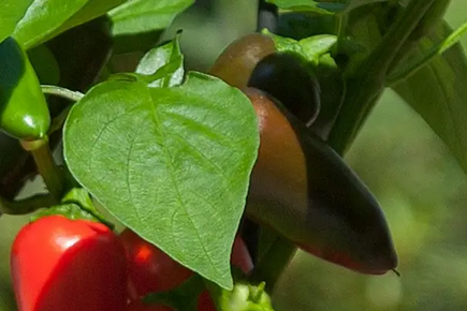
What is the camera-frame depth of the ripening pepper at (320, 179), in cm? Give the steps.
Edges: (243, 90), (393, 270)
Real size across the line of sight ≈ 6.8 cm
Size in the image = √((393 - 243)² + (270 - 90)²) = 234 px
Focal length ≈ 3010 px
Depth = focal length × real size / size in the image = 3010 × 6.8 / 234 = 87.5 cm
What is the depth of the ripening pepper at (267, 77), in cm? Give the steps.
Edges: (219, 55), (320, 110)
Real size across the line of sight ≈ 3.4 cm
Size in the image = √((320 - 219)² + (110 - 55)²) = 115 px
Depth = focal length × real size / size in the image = 3010 × 3.4 / 115 = 89.0 cm
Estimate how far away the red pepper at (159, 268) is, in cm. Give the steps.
Edges: (127, 271), (191, 271)
Real size across the line of sight ≈ 1.9 cm
Size in the image = 191 - 127 = 64 px
Depth = focal length × real size / size in the image = 3010 × 1.9 / 64 = 89.4 cm
